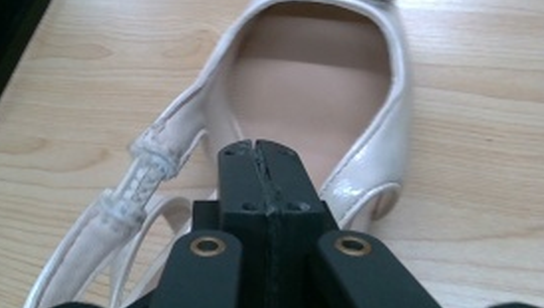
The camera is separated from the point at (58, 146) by 19.3 centimetres.
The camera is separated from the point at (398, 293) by 6.4 centimetres.
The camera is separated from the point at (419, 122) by 18.9 centimetres.
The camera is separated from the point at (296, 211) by 8.3 centimetres.
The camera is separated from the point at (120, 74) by 21.2 centimetres.
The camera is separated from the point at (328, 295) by 7.0 centimetres.
